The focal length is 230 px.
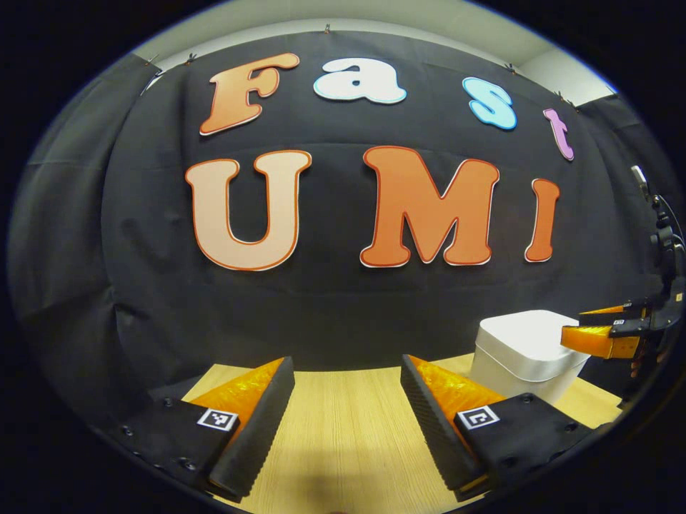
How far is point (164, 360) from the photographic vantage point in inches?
17.05

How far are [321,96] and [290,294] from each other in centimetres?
56.0

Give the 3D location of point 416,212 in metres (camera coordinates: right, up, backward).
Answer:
(0.167, 0.116, -0.490)

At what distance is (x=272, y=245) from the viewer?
472 mm

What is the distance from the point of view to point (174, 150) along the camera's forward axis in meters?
0.41

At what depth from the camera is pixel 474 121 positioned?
1.536 feet

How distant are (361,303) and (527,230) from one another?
1.812 feet

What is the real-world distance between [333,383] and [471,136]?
2.810ft

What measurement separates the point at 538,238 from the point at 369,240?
542mm

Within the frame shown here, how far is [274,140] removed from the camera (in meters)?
0.44

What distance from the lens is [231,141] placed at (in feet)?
1.43

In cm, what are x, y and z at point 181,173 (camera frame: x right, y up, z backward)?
(-40.5, 24.1, -43.5)

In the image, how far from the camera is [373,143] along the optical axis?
458 mm

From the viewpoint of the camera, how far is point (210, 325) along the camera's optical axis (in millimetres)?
498

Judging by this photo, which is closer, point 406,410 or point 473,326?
point 406,410
